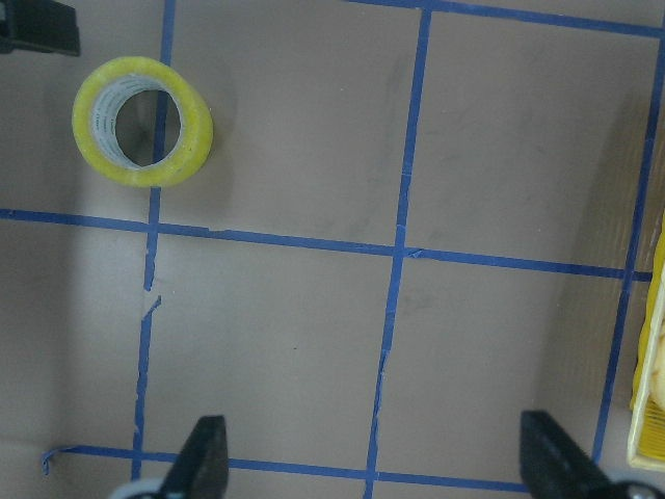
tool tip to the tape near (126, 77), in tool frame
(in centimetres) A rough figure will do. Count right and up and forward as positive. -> -20, 18, 28
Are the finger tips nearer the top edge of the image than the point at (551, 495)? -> yes
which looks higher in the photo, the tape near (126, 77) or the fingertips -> the tape near (126, 77)
